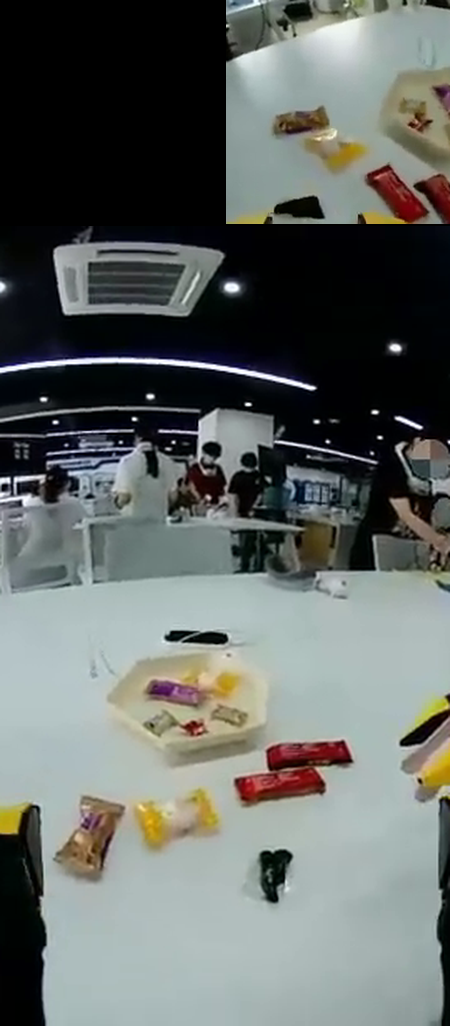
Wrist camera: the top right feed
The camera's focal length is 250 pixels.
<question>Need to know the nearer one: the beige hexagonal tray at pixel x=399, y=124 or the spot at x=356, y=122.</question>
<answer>the beige hexagonal tray at pixel x=399, y=124</answer>
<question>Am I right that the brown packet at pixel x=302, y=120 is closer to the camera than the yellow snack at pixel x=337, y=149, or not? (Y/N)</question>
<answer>N</answer>
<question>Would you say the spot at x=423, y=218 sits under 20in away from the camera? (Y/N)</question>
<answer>Y</answer>
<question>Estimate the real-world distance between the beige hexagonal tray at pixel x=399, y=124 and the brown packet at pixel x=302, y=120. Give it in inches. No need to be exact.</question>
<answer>6in</answer>
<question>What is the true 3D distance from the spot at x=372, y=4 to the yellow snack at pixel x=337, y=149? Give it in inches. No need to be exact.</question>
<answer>155in</answer>
